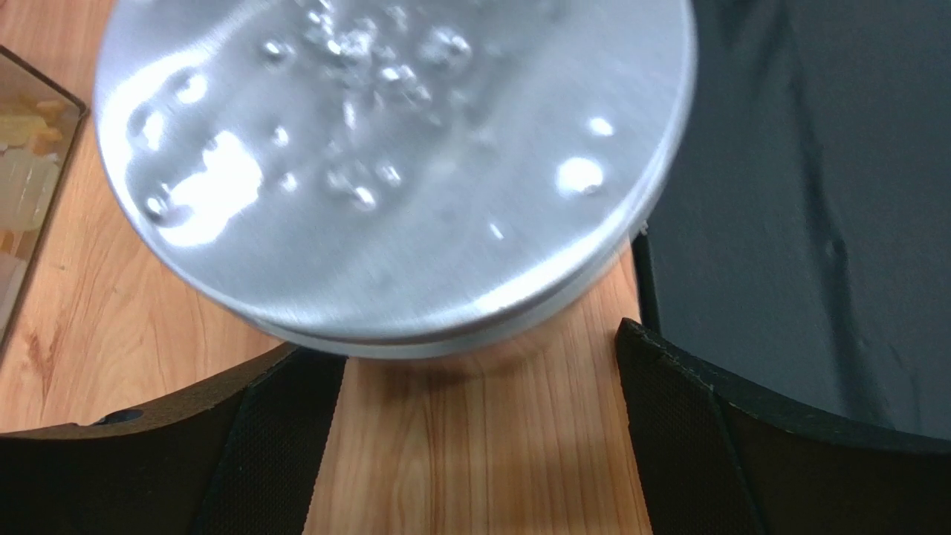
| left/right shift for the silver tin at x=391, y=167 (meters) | left: 0.011 |
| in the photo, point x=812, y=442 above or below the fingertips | below |
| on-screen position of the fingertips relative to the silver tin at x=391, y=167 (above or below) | below |
